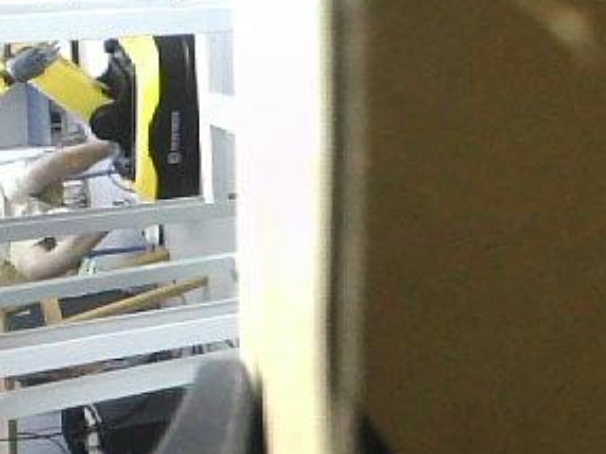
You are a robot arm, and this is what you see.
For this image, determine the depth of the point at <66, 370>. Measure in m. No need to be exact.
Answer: 2.64
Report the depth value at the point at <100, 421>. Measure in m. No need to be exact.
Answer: 2.86
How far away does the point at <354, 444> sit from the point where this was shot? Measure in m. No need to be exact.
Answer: 0.09
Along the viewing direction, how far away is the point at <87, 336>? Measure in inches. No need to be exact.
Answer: 95
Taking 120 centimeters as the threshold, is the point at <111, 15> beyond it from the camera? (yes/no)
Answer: yes
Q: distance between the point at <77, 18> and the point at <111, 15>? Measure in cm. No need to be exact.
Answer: 7
